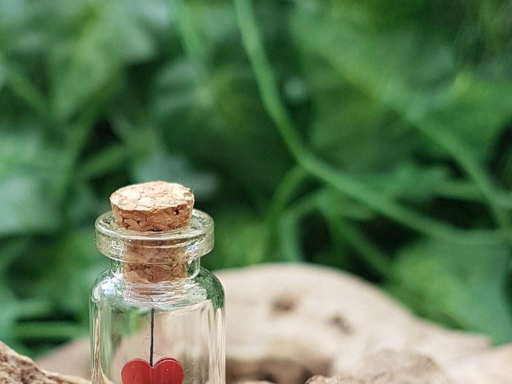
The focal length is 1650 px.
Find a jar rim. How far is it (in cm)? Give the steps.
Position in the image: (157, 242)
Endpoints: (95, 238), (214, 236)
Size in pixels = sqrt((214 - 95)**2 + (238 - 236)**2) = 119 px
True size ~ 1.1 cm
Depth = focal length * true size / size in pixels = 1650 * 1.1 / 119 = 15.3 cm
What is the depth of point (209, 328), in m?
0.158
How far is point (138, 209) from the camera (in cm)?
14.2
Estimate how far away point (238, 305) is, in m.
0.214
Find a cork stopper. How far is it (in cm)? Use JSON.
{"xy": [152, 219], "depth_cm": 14.2}
